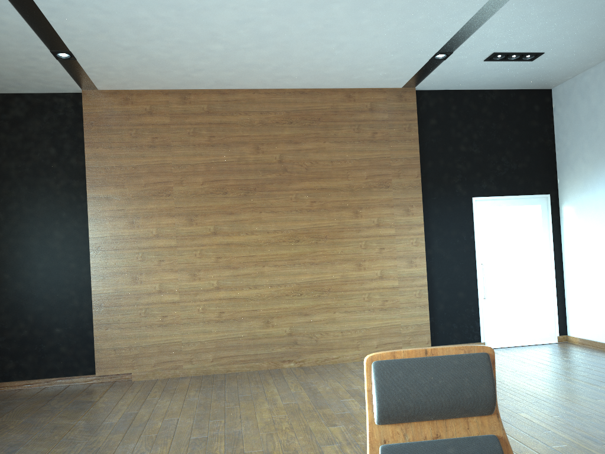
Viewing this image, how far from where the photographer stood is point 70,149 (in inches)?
263

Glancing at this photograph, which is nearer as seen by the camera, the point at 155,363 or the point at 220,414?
the point at 220,414

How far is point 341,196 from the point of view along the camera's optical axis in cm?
709

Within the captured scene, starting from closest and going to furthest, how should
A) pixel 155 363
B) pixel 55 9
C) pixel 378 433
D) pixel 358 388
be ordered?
pixel 378 433 < pixel 55 9 < pixel 358 388 < pixel 155 363

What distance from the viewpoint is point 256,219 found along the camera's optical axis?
22.7ft

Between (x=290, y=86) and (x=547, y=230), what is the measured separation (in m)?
4.24

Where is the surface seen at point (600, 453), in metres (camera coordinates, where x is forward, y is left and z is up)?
(3.50, -2.00, -1.35)

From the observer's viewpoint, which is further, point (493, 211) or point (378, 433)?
point (493, 211)

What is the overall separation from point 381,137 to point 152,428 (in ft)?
15.5

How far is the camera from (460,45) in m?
5.89

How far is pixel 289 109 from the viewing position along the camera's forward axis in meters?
7.02

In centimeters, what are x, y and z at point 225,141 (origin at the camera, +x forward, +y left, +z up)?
(688, 101, 144)

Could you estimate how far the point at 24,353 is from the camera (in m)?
6.55

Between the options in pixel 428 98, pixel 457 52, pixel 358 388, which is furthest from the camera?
pixel 428 98

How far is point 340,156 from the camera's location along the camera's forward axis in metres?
7.10

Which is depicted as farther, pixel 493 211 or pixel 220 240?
pixel 493 211

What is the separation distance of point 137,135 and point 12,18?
85.5 inches

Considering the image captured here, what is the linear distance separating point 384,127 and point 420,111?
0.64 meters

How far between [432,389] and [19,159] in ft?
21.7

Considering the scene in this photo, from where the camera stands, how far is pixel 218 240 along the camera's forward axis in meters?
6.83

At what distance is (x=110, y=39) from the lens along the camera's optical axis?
206 inches

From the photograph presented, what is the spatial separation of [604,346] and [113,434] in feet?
19.9

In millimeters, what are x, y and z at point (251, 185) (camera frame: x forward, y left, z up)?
(6917, 675, 870)
